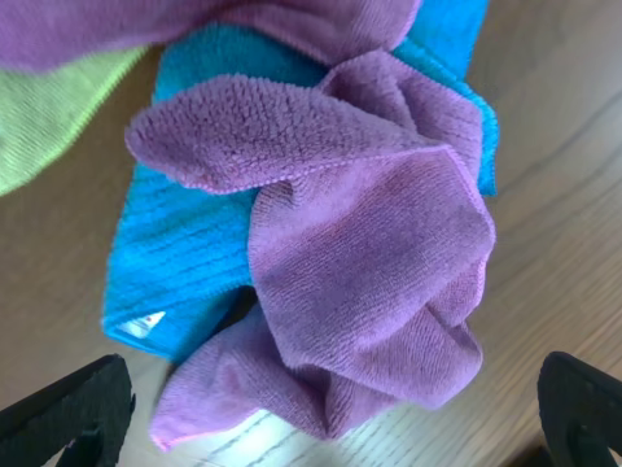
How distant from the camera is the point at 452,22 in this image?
0.746 feet

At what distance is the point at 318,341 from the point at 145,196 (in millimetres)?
112

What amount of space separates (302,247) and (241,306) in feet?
0.232

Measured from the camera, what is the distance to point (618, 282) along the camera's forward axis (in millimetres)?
272

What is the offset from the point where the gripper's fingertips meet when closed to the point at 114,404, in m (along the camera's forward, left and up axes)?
(-0.001, 0.047, -0.003)

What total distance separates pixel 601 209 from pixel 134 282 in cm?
28.4

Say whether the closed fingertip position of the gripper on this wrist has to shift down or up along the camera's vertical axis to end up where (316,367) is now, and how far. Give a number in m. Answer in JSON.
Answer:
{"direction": "down", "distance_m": 0.027}

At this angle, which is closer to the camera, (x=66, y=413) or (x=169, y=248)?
(x=66, y=413)

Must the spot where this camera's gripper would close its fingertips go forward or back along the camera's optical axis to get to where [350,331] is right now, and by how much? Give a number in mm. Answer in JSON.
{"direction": "forward", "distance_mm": 86}

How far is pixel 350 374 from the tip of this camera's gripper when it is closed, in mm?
92

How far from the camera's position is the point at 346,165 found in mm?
169

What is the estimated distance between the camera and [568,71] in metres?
0.247

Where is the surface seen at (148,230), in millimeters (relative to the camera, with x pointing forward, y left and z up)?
(213, 81, 2)

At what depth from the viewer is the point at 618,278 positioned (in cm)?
27.2

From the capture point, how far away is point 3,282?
9.06 inches

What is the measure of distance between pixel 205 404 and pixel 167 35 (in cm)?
18.8

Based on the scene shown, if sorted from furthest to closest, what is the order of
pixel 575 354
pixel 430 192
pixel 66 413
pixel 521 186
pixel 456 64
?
pixel 575 354
pixel 521 186
pixel 456 64
pixel 430 192
pixel 66 413

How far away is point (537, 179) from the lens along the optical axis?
0.255 meters

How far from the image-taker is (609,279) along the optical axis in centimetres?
27.1

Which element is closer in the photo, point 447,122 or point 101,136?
point 447,122

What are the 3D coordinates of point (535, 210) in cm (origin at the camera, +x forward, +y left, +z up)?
(25.8, -14.2, 1.4)

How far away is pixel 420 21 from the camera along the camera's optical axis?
224 millimetres

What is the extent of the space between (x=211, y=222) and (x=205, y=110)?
0.075 m

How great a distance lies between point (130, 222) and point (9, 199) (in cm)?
6.8

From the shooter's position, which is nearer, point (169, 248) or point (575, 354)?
point (169, 248)

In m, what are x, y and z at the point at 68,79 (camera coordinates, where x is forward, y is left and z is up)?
(0.206, 0.117, 0.074)

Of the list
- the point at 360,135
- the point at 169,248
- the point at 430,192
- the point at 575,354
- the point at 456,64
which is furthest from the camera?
the point at 575,354
